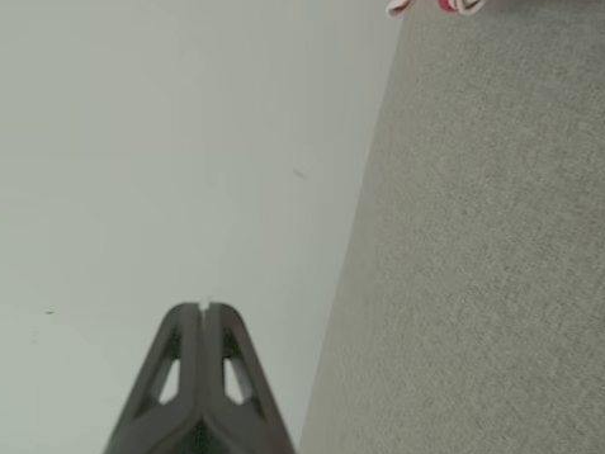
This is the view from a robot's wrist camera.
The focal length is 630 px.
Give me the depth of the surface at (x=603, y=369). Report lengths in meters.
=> ~0.186 meters
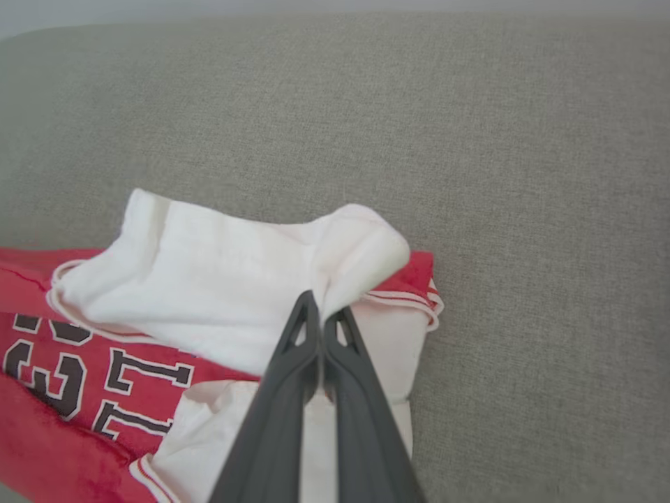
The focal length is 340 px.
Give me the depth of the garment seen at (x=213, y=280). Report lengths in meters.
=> ~0.115 meters
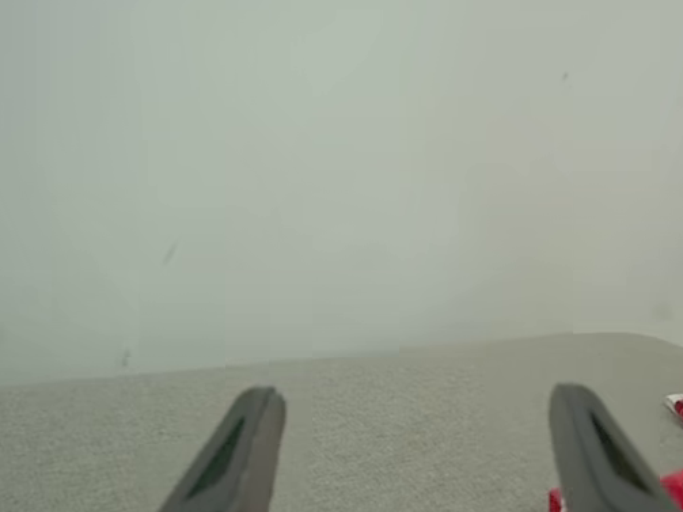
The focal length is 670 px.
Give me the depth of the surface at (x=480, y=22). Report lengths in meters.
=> ~0.639 meters
